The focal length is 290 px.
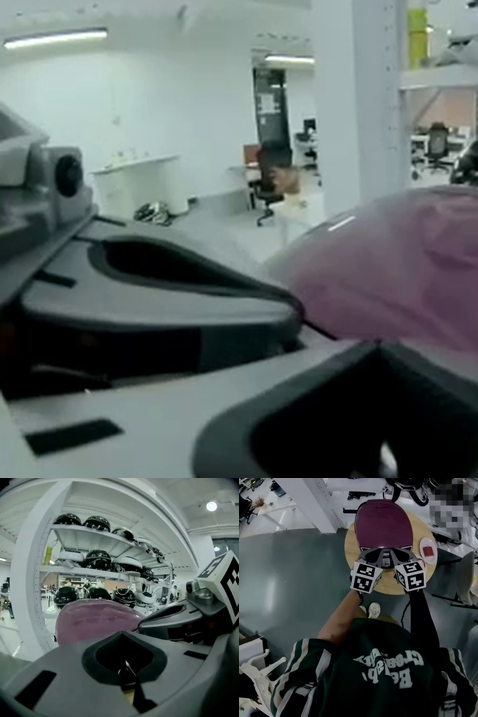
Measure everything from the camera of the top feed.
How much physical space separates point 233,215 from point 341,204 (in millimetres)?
3408

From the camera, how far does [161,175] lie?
4000 millimetres

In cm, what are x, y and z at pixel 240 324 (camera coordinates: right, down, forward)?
(0.0, 3.1, 11.3)

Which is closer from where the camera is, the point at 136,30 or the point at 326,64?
the point at 326,64

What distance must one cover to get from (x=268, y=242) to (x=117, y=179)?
2058 millimetres

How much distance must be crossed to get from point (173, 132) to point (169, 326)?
412.3 cm

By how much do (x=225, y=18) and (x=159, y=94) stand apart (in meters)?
1.353

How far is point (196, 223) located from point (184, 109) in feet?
4.811

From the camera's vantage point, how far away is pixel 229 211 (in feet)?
14.411

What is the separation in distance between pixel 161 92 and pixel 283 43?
2041 mm

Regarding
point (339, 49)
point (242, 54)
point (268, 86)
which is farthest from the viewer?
point (268, 86)

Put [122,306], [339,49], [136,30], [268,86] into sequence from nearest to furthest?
[122,306] < [339,49] < [136,30] < [268,86]

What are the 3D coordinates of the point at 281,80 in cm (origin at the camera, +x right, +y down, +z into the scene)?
(52.1, -255.0, 440.8)

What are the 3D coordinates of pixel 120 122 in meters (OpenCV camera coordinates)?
(-1.529, -1.339, 3.702)

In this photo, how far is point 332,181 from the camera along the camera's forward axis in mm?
918

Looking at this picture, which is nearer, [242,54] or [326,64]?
[326,64]

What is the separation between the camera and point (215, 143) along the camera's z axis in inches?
161.53

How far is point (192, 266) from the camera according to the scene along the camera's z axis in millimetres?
142

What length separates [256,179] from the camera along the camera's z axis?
13.807 ft

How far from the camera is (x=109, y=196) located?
388.9 centimetres

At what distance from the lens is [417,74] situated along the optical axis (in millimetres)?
576

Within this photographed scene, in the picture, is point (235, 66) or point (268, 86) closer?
point (235, 66)

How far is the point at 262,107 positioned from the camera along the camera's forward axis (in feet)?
14.568
